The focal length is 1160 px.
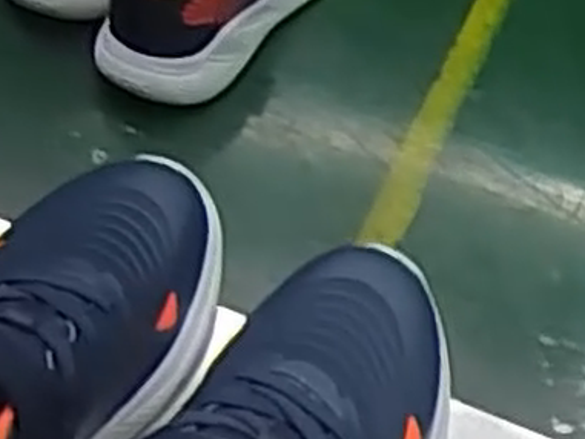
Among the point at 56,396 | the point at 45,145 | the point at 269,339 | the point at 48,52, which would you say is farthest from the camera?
the point at 48,52

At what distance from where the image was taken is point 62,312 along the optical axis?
430mm

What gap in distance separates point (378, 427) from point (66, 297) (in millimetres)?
126

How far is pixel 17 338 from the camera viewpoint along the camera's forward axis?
410 millimetres

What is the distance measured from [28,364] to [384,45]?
1.100ft

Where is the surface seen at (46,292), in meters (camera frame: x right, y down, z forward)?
(-0.091, 0.027, 0.439)

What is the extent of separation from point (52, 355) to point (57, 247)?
0.065m

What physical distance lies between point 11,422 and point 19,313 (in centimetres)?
5.2

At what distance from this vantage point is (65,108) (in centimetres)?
61.4

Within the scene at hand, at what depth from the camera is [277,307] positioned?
0.457 meters

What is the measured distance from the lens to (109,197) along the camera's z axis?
491 millimetres

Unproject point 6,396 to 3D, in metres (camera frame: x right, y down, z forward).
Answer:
(-0.091, 0.056, 0.382)

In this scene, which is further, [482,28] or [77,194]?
[482,28]

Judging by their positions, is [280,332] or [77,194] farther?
[77,194]

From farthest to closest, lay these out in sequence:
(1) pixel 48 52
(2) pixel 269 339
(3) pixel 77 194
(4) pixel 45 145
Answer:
(1) pixel 48 52 → (4) pixel 45 145 → (3) pixel 77 194 → (2) pixel 269 339

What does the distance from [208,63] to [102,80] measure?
0.062 meters

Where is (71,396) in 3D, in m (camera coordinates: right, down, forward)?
(-0.075, 0.060, 0.405)

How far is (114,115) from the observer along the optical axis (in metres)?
0.616

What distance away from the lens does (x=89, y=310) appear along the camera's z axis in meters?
0.436

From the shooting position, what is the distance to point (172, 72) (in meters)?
0.598

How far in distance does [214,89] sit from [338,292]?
0.192 metres

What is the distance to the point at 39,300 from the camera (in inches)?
17.04
